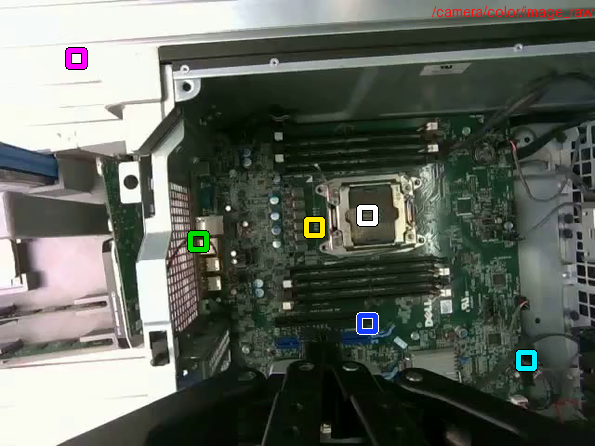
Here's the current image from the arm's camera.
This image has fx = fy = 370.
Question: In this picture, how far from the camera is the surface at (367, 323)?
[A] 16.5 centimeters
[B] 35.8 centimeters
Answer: [B] 35.8 centimeters

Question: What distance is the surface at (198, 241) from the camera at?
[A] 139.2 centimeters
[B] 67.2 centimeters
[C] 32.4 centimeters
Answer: [C] 32.4 centimeters

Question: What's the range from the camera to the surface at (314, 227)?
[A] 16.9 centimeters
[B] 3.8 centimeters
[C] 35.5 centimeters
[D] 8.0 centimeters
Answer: [C] 35.5 centimeters

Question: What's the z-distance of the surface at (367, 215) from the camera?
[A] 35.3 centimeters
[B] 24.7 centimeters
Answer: [A] 35.3 centimeters

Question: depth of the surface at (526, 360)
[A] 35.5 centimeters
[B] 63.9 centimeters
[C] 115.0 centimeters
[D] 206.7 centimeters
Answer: [A] 35.5 centimeters

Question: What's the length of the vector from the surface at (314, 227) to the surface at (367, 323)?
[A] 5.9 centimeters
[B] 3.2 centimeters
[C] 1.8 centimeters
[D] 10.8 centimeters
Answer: [D] 10.8 centimeters

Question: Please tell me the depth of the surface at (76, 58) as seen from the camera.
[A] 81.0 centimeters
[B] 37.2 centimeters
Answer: [B] 37.2 centimeters

